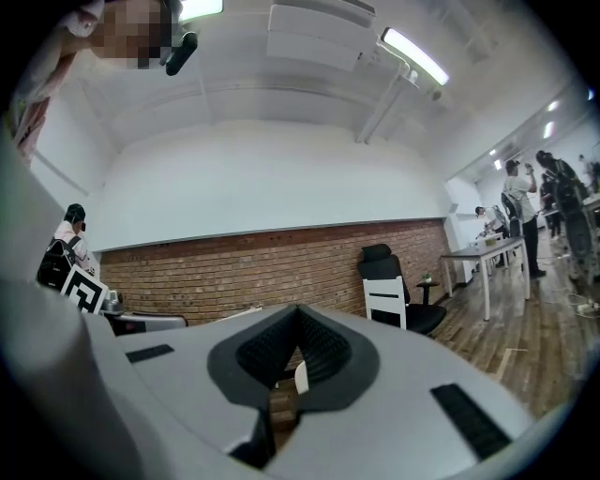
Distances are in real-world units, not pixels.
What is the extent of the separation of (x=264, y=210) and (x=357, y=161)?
1.429m

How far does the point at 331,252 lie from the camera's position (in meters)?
1.431

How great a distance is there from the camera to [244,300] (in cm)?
113.6

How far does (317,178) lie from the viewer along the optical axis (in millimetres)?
1485

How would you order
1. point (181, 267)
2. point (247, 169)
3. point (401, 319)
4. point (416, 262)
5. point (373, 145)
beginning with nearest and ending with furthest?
point (401, 319) < point (181, 267) < point (247, 169) < point (416, 262) < point (373, 145)

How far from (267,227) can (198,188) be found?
0.819 metres

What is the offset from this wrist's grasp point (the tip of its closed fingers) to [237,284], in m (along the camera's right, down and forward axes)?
(-0.557, 0.366, 1.055)

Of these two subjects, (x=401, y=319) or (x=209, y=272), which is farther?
(x=209, y=272)

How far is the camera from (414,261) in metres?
1.658

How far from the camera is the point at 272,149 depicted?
147.4 cm

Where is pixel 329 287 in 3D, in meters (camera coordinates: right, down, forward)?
(0.278, 0.489, 1.326)

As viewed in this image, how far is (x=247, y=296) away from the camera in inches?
45.30

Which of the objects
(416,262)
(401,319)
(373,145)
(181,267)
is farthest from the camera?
(373,145)

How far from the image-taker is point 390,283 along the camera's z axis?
2.719ft

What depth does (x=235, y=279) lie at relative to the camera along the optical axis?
1169 mm

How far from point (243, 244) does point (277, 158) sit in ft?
3.285

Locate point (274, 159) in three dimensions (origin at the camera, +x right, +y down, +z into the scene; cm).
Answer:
(-29.8, -86.1, 143.8)

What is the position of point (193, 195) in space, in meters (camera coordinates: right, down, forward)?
(-1.045, -0.409, 1.152)

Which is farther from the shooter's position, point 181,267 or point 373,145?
point 373,145

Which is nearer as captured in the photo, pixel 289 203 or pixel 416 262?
pixel 289 203

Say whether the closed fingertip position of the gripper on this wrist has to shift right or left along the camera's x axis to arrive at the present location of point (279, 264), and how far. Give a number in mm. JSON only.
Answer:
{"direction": "left", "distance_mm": 191}

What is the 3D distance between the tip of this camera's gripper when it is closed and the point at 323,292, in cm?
130.6

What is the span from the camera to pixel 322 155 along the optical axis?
1606 millimetres

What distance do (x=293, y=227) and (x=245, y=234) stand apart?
1.555 feet

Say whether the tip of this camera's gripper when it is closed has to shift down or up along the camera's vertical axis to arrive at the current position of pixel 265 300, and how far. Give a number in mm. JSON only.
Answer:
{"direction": "down", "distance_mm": 508}

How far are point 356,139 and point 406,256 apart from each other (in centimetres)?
185.7

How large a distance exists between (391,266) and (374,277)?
249mm
